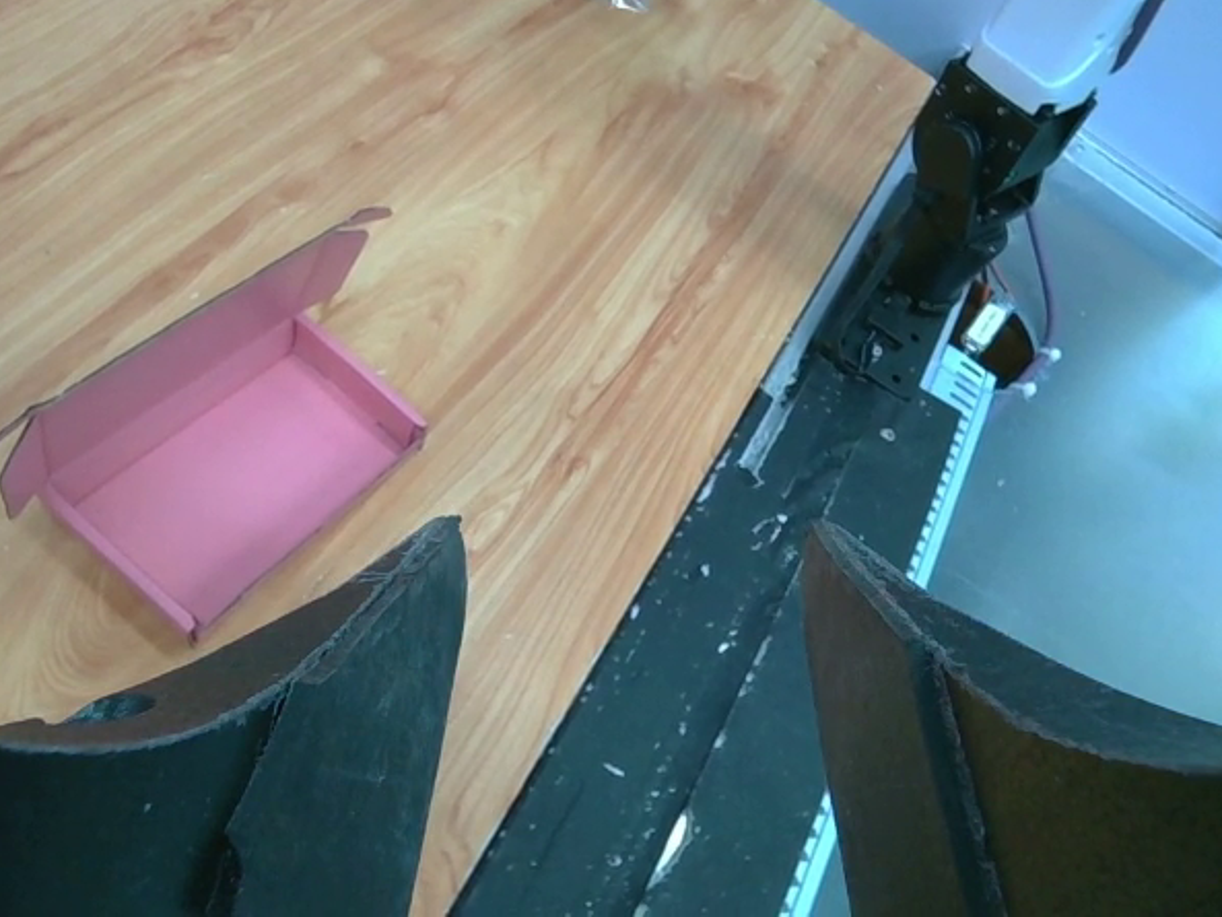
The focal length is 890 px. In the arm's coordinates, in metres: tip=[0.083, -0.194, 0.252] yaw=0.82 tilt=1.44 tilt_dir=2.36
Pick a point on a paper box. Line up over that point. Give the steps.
Paper box: pixel (196, 458)
Spot straight below the gripper: (442, 784)
Error right in the picture: about -0.120 m
Error up in the picture: about 0.123 m
Picture right, in the arm's axes = (cos(yaw), sin(yaw)) = (cos(0.82), sin(0.82)) = (0.682, 0.731)
Picture up, in the arm's axes = (-sin(yaw), cos(yaw)) = (-0.731, 0.682)
Move = error right * picture right + error up * picture up = -0.120 * (0.682, 0.731) + 0.123 * (-0.731, 0.682) = (-0.172, -0.004) m
Goal = tip + move = (0.083, -0.194) + (-0.172, -0.004) = (-0.089, -0.198) m
Distance to move = sqrt((-0.172)^2 + (-0.004)^2) = 0.172 m
Lined up already (within 0.02 m)? 0.172 >= 0.02, so no
